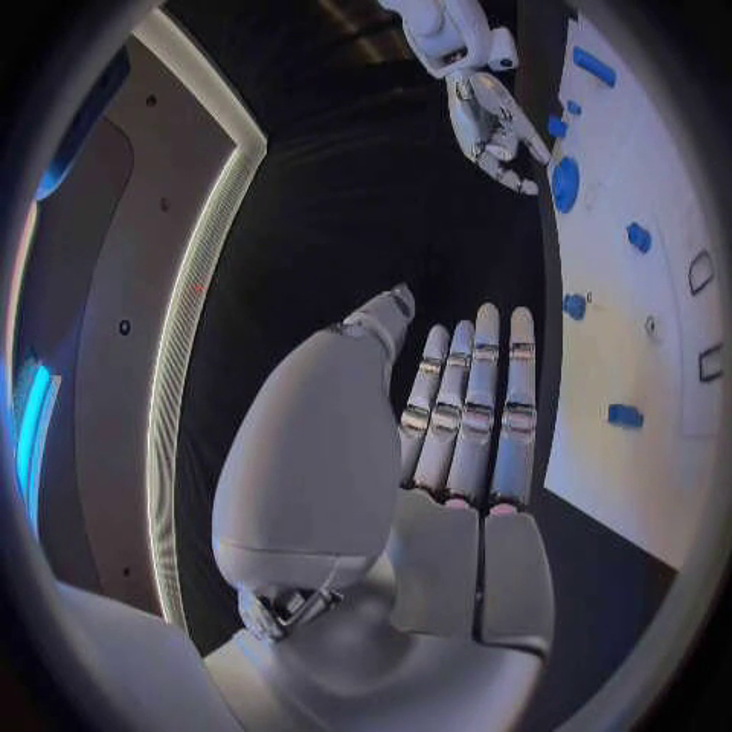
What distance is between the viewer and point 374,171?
65.8cm

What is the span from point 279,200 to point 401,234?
0.67 metres

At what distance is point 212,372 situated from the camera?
0.76 metres

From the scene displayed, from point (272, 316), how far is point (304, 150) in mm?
832

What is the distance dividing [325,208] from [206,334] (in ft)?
2.46

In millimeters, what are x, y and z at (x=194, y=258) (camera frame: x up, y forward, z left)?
(480, 828, 970)

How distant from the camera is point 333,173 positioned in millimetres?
731

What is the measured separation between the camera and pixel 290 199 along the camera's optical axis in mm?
789

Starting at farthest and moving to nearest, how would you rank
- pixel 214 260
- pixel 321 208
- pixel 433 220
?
pixel 214 260 > pixel 321 208 > pixel 433 220

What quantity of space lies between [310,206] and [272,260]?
0.23m

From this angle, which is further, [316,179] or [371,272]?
[316,179]

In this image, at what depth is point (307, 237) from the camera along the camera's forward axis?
695mm

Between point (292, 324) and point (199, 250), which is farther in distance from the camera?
point (199, 250)

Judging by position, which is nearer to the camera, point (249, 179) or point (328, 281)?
point (328, 281)

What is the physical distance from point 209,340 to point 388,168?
99.0 cm

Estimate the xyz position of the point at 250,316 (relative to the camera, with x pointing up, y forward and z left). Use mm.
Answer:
(160, 722, 469)

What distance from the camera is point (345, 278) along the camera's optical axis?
23.75 inches

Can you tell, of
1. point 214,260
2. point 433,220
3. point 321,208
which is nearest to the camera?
point 433,220

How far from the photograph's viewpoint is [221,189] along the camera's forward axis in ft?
2.86

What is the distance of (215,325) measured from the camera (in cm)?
80.9

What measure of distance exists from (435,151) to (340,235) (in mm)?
446

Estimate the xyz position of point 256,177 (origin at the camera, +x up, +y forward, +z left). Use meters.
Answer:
(0.964, 0.980, 0.721)

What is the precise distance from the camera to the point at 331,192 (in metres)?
0.70
